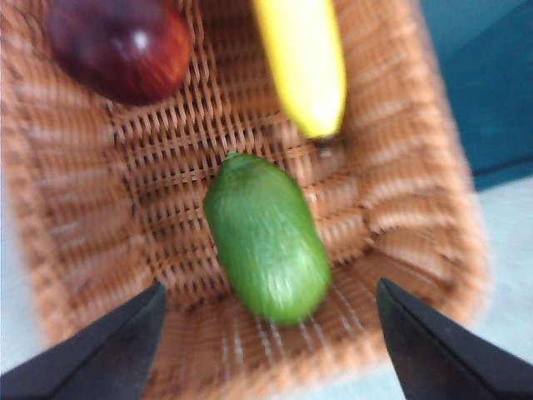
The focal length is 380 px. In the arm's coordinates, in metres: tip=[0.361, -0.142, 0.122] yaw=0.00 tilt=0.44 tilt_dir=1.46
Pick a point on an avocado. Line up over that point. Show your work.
Avocado: pixel (272, 257)
Spot straight below the gripper: (270, 277)
Offset right in the image ≈ 0.001 m
Offset up in the image ≈ 0.008 m
Image right, in the arm's axes = (cos(yaw), sin(yaw)) = (cos(0.00), sin(0.00)) = (1.000, 0.000)
Image up, in the arm's axes = (-sin(yaw), cos(yaw)) = (0.000, 1.000)
Move = offset right × image right + offset up × image up = 0.001 × (1.000, 0.000) + 0.008 × (0.000, 1.000) = (0.001, 0.008) m
Target = tip + move = (0.361, -0.142) + (0.001, 0.008) = (0.362, -0.134) m
Distance to move = √(0.001² + 0.008²) = 0.008 m
Lined up already (within 0.02 m)? 0.008 < 0.02, so yes
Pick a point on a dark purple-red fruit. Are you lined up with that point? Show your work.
Dark purple-red fruit: pixel (122, 47)
Spot straight below the gripper: (270, 277)
Offset right in the image ≈ -0.064 m
Offset up in the image ≈ 0.099 m
Image right, in the arm's axes = (cos(yaw), sin(yaw)) = (cos(0.00), sin(0.00)) = (1.000, 0.000)
Image up, in the arm's axes = (-sin(yaw), cos(yaw)) = (0.000, 1.000)
Move = offset right × image right + offset up × image up = -0.064 × (1.000, 0.000) + 0.099 × (0.000, 1.000) = (-0.064, 0.099) m
Target = tip + move = (0.361, -0.142) + (-0.064, 0.099) = (0.297, -0.043) m
Distance to move = √((-0.064)² + 0.099²) = 0.118 m
Lined up (within 0.02 m)? 0.118 ≥ 0.02, so no
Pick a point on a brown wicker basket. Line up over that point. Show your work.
Brown wicker basket: pixel (110, 178)
Spot straight below the gripper: (270, 277)
Offset right in the image ≈ -0.085 m
Offset up in the image ≈ 0.048 m
Image right, in the arm's axes = (cos(yaw), sin(yaw)) = (cos(0.00), sin(0.00)) = (1.000, 0.000)
Image up, in the arm's axes = (-sin(yaw), cos(yaw)) = (0.000, 1.000)
Move = offset right × image right + offset up × image up = -0.085 × (1.000, 0.000) + 0.048 × (0.000, 1.000) = (-0.085, 0.048) m
Target = tip + move = (0.361, -0.142) + (-0.085, 0.048) = (0.276, -0.094) m
Distance to move = √((-0.085)² + 0.048²) = 0.098 m
Lined up already (within 0.02 m)? 0.098 ≥ 0.02, so no
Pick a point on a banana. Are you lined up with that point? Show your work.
Banana: pixel (298, 29)
Spot straight below the gripper: (270, 277)
Offset right in the image ≈ 0.014 m
Offset up in the image ≈ 0.116 m
Image right, in the arm's axes = (cos(yaw), sin(yaw)) = (cos(0.00), sin(0.00)) = (1.000, 0.000)
Image up, in the arm's axes = (-sin(yaw), cos(yaw)) = (0.000, 1.000)
Move = offset right × image right + offset up × image up = 0.014 × (1.000, 0.000) + 0.116 × (0.000, 1.000) = (0.014, 0.116) m
Target = tip + move = (0.361, -0.142) + (0.014, 0.116) = (0.375, -0.026) m
Distance to move = √(0.014² + 0.116²) = 0.117 m
Lined up (within 0.02 m)? 0.117 ≥ 0.02, so no
